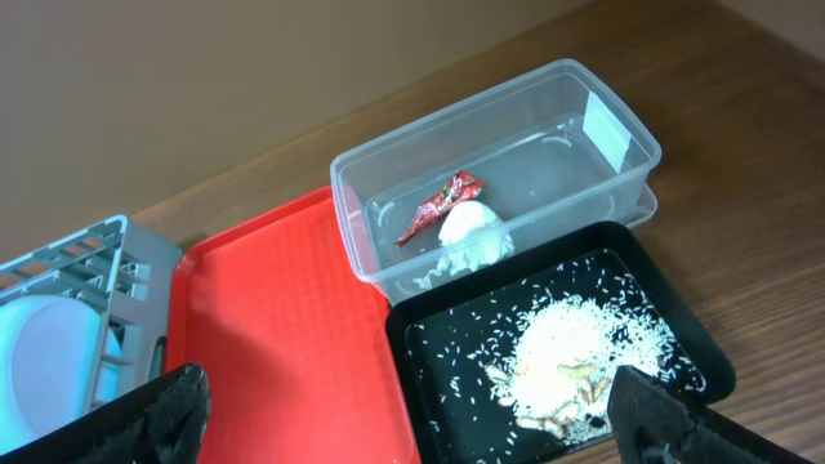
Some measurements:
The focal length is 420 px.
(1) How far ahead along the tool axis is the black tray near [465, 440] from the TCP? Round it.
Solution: around 0.20 m
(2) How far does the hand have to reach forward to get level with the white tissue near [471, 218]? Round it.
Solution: around 0.37 m
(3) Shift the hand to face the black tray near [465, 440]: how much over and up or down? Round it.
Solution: right 0.05 m, then down 0.27 m
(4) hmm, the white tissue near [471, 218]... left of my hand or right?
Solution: right
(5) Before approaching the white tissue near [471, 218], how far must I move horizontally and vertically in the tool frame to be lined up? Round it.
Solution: right 0.07 m, then down 0.11 m
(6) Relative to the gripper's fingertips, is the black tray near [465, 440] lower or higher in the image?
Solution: lower
